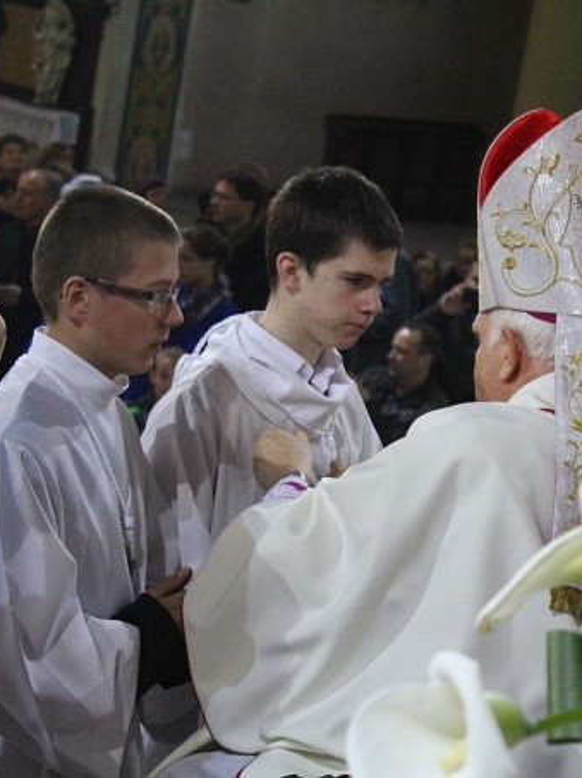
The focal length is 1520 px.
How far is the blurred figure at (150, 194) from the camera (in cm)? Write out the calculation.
Edge pixels: (156, 176), (156, 206)
Physical size: about 18.1 cm
Size in pixels = 206 - 176 = 30 px
Distance from the camera = focal length * physical size / size in pixels = 1520 * 18.1 / 30 = 917.1 cm
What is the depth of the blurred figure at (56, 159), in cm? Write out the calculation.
Edge pixels: (65, 143), (65, 181)
Physical size: about 23.0 cm
Size in pixels = 181 - 143 = 38 px
Distance from the camera = focal length * physical size / size in pixels = 1520 * 23.0 / 38 = 920.0 cm
